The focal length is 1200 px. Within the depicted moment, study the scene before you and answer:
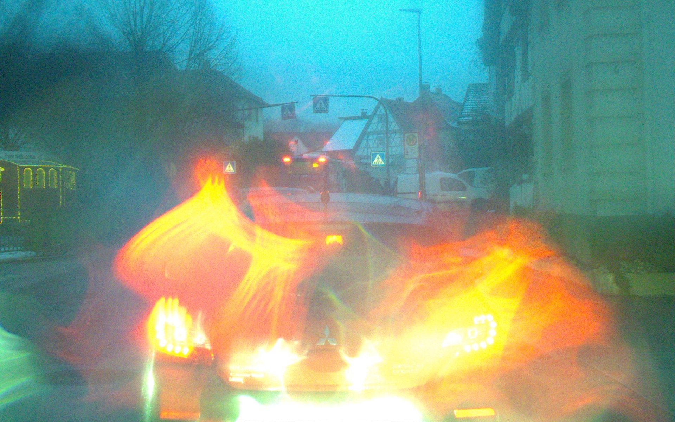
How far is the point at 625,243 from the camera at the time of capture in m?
14.6

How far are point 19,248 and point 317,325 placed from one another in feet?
73.5

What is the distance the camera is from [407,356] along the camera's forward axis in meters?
4.89

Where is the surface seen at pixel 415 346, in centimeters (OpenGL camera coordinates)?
(33, -57, -492)

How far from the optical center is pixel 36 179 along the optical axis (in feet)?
134

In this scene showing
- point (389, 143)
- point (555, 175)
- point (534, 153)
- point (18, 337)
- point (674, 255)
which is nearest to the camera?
point (18, 337)

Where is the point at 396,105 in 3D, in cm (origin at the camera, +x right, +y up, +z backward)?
(318, 526, -6307)

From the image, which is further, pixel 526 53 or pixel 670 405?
pixel 526 53

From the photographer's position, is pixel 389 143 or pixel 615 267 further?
pixel 389 143

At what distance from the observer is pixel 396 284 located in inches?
202

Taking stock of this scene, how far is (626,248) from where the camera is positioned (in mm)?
14737

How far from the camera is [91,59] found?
37.2 metres

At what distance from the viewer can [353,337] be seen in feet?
16.2

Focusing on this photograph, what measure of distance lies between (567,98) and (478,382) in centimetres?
1583

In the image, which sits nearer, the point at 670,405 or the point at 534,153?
the point at 670,405

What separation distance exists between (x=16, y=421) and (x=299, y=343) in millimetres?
3685

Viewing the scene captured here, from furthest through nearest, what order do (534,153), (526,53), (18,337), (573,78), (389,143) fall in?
(389,143) → (526,53) → (534,153) → (573,78) → (18,337)

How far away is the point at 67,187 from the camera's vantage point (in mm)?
42805

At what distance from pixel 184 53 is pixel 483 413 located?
4169 cm

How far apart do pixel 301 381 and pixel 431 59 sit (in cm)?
2929

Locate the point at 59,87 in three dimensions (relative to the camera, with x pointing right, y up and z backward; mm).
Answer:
(-6810, 2922, -29802)

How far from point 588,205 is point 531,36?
30.7ft

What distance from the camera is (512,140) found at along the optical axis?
33.5 m
